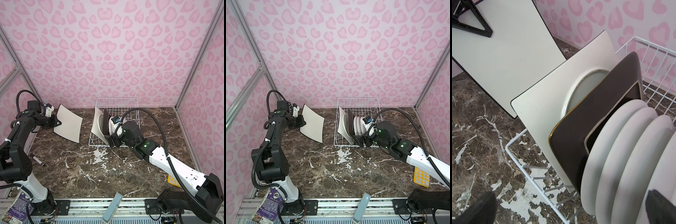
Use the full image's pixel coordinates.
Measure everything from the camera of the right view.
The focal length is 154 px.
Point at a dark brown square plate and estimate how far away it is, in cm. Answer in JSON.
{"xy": [589, 121], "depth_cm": 19.3}
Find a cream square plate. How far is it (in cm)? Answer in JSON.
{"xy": [541, 107], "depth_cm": 20.5}
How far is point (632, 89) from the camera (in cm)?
23.7
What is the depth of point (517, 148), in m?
0.39
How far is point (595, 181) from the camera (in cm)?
19.5
